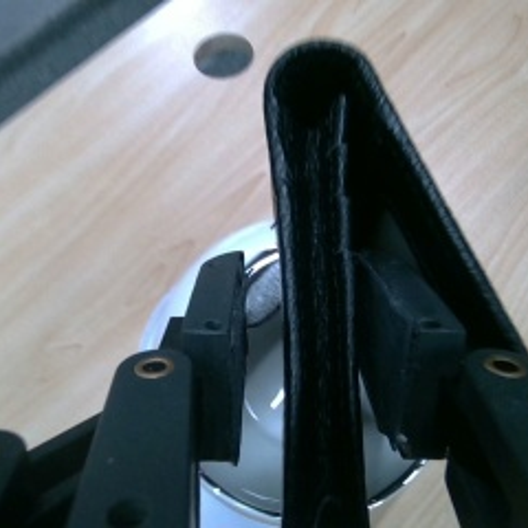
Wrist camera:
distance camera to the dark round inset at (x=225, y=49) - 15.4 in
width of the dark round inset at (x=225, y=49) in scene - 1.8 in
